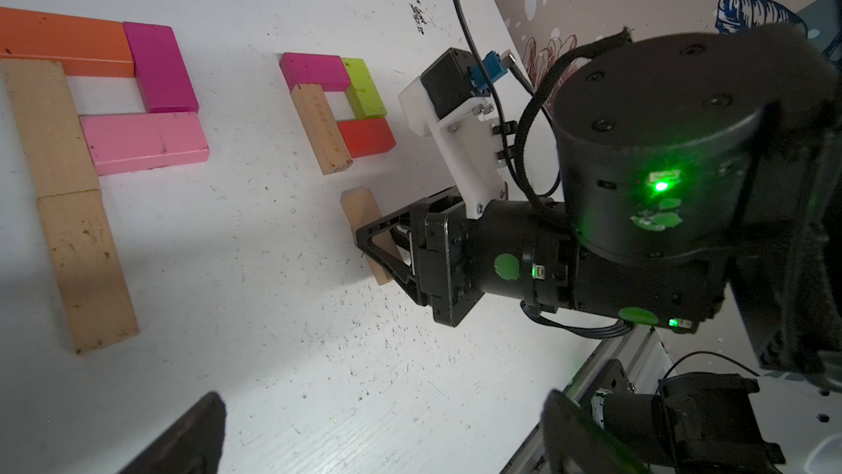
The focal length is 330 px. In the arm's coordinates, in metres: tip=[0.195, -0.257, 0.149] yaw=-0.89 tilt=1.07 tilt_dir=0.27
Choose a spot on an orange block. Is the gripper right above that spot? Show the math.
Orange block: pixel (86, 43)
Where the gripper would land: (246, 400)
Gap right in the picture ≈ -0.128 m
Gap up in the picture ≈ 0.179 m
Picture right, in the arm's axes = (cos(yaw), sin(yaw)) = (cos(-0.89), sin(-0.89)) = (0.629, -0.777)
Picture up, in the arm's axes = (-sin(yaw), cos(yaw)) = (0.777, 0.629)
Move = gap right * picture right + gap up * picture up = -0.128 * (0.629, -0.777) + 0.179 * (0.777, 0.629) = (0.059, 0.212) m
New position = tip + move = (0.195, -0.257) + (0.059, 0.212) = (0.254, -0.045) m
Distance to move = sqrt(0.059^2 + 0.212^2) = 0.220 m
Lined up (within 0.02 m)? 0.220 >= 0.02, so no
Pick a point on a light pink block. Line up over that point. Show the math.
Light pink block: pixel (145, 140)
Where the gripper would land: (246, 400)
Gap right in the picture ≈ -0.086 m
Gap up in the picture ≈ 0.131 m
Picture right, in the arm's axes = (cos(yaw), sin(yaw)) = (cos(-0.89), sin(-0.89)) = (0.629, -0.777)
Picture up, in the arm's axes = (-sin(yaw), cos(yaw)) = (0.777, 0.629)
Move = gap right * picture right + gap up * picture up = -0.086 * (0.629, -0.777) + 0.131 * (0.777, 0.629) = (0.048, 0.149) m
New position = tip + move = (0.195, -0.257) + (0.048, 0.149) = (0.243, -0.108) m
Distance to move = sqrt(0.048^2 + 0.149^2) = 0.157 m
Lined up before the move (within 0.02 m)? 0.157 >= 0.02, so no
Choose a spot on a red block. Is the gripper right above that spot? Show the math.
Red block: pixel (368, 136)
Where the gripper would land: (246, 400)
Gap right in the picture ≈ 0.070 m
Gap up in the picture ≈ 0.206 m
Picture right, in the arm's axes = (cos(yaw), sin(yaw)) = (cos(-0.89), sin(-0.89)) = (0.629, -0.777)
Picture up, in the arm's axes = (-sin(yaw), cos(yaw)) = (0.777, 0.629)
Move = gap right * picture right + gap up * picture up = 0.070 * (0.629, -0.777) + 0.206 * (0.777, 0.629) = (0.204, 0.075) m
New position = tip + move = (0.195, -0.257) + (0.204, 0.075) = (0.399, -0.182) m
Distance to move = sqrt(0.204^2 + 0.075^2) = 0.217 m
Lined up (within 0.02 m)? 0.217 >= 0.02, so no
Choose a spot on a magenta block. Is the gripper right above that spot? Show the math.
Magenta block: pixel (161, 73)
Where the gripper would land: (246, 400)
Gap right in the picture ≈ -0.090 m
Gap up in the picture ≈ 0.180 m
Picture right, in the arm's axes = (cos(yaw), sin(yaw)) = (cos(-0.89), sin(-0.89)) = (0.629, -0.777)
Picture up, in the arm's axes = (-sin(yaw), cos(yaw)) = (0.777, 0.629)
Move = gap right * picture right + gap up * picture up = -0.090 * (0.629, -0.777) + 0.180 * (0.777, 0.629) = (0.083, 0.183) m
New position = tip + move = (0.195, -0.257) + (0.083, 0.183) = (0.278, -0.074) m
Distance to move = sqrt(0.083^2 + 0.183^2) = 0.201 m
Lined up (within 0.02 m)? 0.201 >= 0.02, so no
